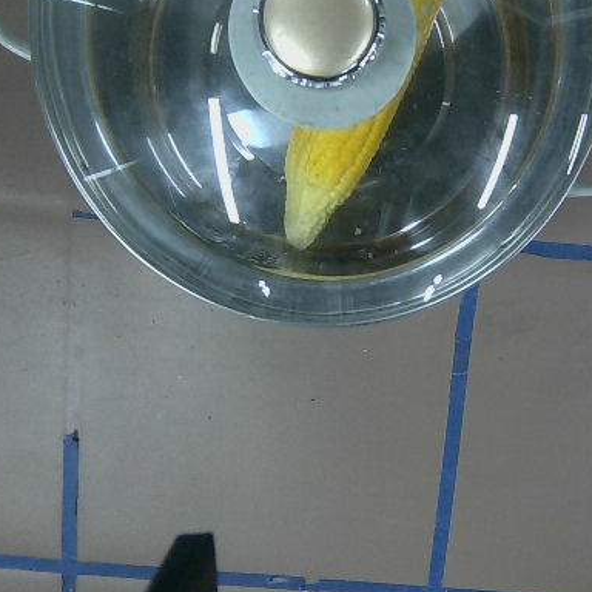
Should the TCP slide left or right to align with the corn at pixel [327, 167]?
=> left
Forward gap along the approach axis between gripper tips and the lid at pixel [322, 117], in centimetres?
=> 12.2 centimetres
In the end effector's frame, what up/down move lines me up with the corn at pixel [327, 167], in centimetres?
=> 9.4 centimetres up
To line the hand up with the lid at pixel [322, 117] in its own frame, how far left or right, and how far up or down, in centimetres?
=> 3.2 centimetres to the left and 10.8 centimetres up
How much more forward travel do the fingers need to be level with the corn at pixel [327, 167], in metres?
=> 0.202 metres
